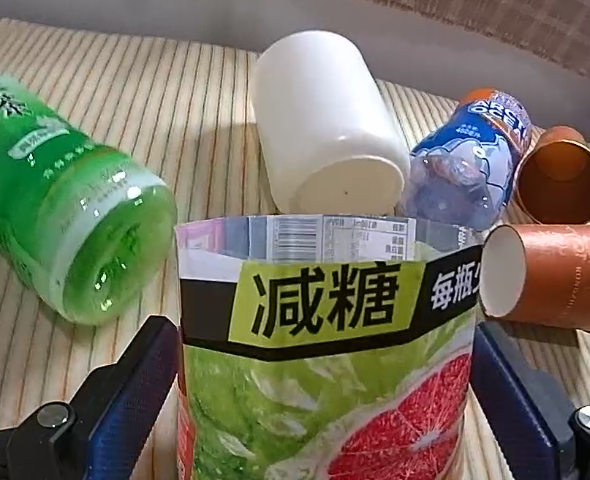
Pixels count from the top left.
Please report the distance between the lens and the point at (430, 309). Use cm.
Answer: 8.3cm
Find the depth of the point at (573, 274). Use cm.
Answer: 20.7cm
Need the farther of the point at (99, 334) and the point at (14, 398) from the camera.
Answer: The point at (99, 334)
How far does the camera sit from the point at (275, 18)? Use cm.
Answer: 36.0cm
